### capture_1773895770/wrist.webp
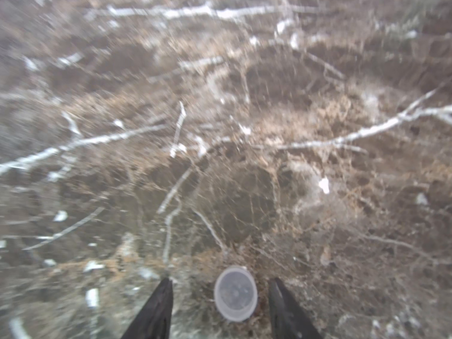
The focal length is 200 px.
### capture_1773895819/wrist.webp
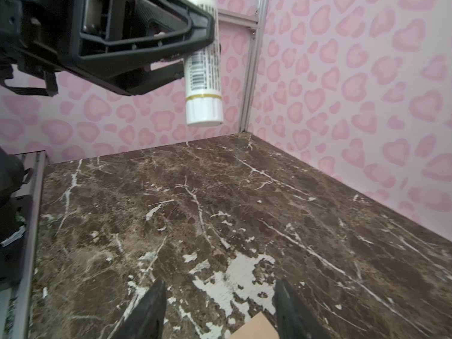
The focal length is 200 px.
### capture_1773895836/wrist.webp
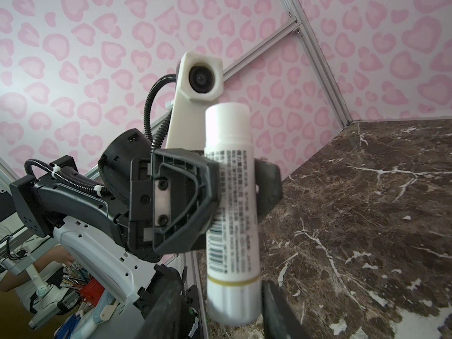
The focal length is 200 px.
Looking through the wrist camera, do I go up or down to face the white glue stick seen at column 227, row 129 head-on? up
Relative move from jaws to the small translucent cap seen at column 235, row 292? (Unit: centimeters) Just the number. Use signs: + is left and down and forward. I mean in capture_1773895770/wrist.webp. -1.2, 4.9, 2.3
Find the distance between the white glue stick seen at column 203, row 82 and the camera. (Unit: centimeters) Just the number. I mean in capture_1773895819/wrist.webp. 12.6
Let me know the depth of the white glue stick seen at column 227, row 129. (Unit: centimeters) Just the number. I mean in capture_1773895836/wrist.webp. 9.5
